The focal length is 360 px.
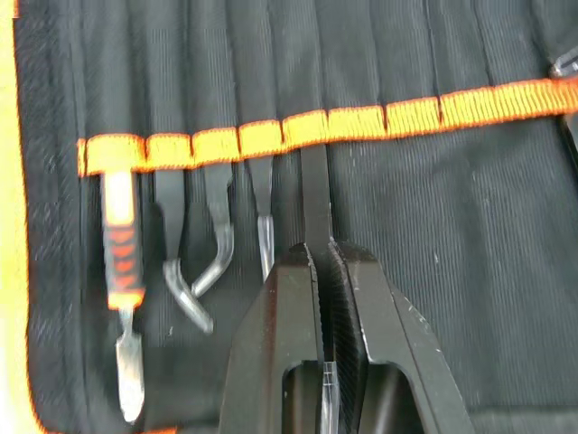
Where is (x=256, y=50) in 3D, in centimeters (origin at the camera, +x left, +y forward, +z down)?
(1.1, 11.5, -5.4)

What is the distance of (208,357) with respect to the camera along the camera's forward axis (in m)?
0.11

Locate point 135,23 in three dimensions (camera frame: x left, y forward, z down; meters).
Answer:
(0.051, 0.117, -0.064)

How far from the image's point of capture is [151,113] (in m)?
0.11

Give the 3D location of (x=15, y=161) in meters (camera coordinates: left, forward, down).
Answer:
(0.085, 0.109, -0.017)

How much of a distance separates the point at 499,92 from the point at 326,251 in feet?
0.24

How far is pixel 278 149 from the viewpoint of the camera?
0.11 metres

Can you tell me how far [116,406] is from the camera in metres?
0.10

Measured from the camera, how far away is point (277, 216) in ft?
0.36

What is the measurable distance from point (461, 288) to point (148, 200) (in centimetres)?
9.9

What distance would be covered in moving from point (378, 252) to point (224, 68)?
3.02 inches

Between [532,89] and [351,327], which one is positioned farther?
[532,89]

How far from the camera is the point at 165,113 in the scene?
0.372 ft

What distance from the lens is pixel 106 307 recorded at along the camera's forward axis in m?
0.11

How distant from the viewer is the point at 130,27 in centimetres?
11.7

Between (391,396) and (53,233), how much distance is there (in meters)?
0.10

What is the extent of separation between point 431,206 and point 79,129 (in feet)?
0.37

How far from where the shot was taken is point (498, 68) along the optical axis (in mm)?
109

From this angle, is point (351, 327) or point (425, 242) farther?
point (425, 242)

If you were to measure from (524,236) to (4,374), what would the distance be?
155 mm

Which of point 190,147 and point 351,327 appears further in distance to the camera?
point 190,147
